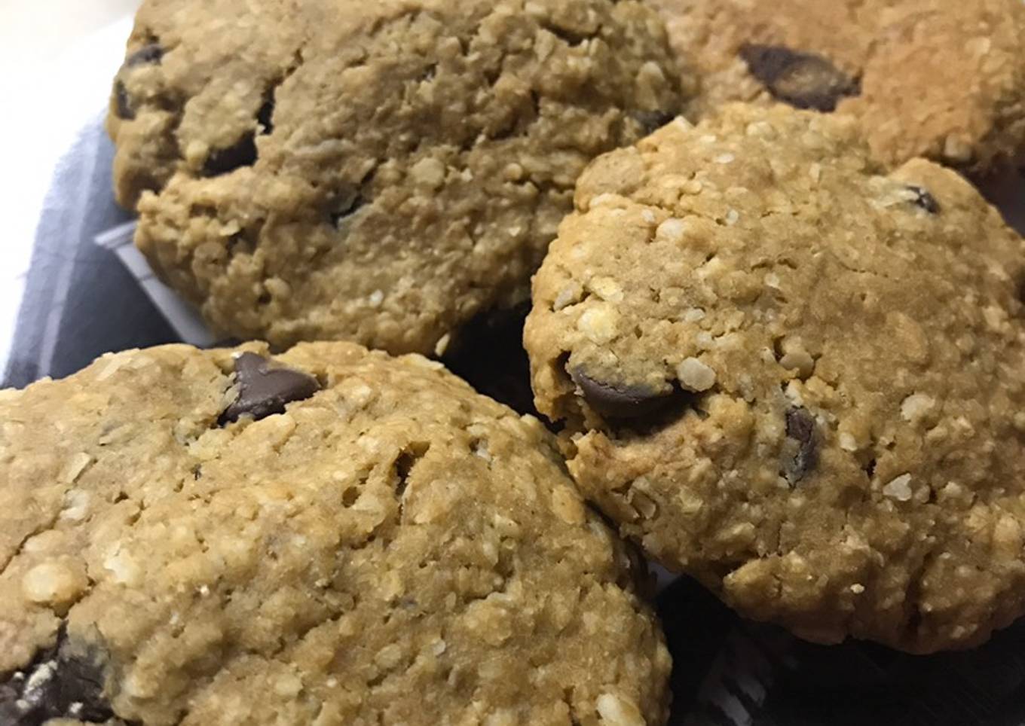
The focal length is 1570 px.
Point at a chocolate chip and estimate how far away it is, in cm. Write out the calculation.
Location: (800, 77)
Opposite edges: (740, 54), (855, 96)
Span in pixels = √((855 − 740)² + (96 − 54)²) = 122 px
Real span ≈ 1.4 cm
Depth = focal length × real span ÷ span in pixels = 1570 × 1.4 ÷ 122 = 18.0 cm
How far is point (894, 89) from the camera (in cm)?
17.8
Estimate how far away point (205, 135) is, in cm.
16.8
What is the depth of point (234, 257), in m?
0.167
